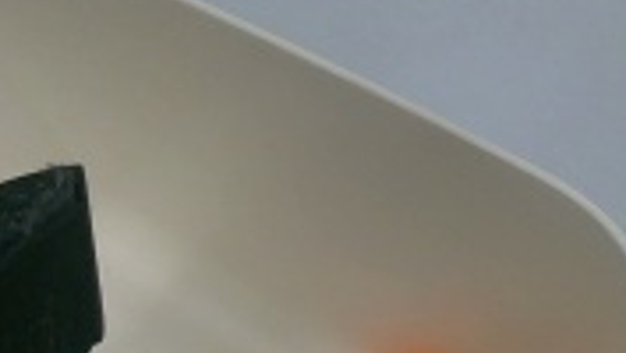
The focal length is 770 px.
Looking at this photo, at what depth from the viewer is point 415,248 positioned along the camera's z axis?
194mm

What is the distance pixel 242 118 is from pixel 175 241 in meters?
0.115

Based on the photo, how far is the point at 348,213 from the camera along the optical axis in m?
0.204

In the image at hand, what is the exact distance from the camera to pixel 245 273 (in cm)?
28.6

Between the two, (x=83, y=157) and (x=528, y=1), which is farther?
(x=528, y=1)

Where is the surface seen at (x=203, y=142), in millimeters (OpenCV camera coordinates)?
(-31, -10, 231)

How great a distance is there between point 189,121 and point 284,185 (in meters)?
0.034

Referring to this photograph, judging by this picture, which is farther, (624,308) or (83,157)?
(83,157)

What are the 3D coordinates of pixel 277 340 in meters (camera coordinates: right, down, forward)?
(-0.012, 0.059, 0.285)

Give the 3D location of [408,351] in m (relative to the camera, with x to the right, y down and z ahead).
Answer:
(0.030, 0.055, 0.241)

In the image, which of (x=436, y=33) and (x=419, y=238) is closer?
(x=419, y=238)

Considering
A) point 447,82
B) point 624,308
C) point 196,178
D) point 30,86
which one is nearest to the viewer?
point 624,308

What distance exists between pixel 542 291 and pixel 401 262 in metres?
0.046

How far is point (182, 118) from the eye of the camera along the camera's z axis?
0.226 meters

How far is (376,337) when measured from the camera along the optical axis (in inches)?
9.85

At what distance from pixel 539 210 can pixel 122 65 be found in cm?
13.1

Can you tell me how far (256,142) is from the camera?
209 mm

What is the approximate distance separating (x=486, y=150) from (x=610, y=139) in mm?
210

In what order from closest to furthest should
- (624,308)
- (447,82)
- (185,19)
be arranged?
(624,308) → (185,19) → (447,82)

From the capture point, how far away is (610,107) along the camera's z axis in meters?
0.343

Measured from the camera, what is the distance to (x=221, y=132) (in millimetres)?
218

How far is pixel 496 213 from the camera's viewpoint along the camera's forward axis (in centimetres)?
16.0

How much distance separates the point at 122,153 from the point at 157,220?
0.129 feet
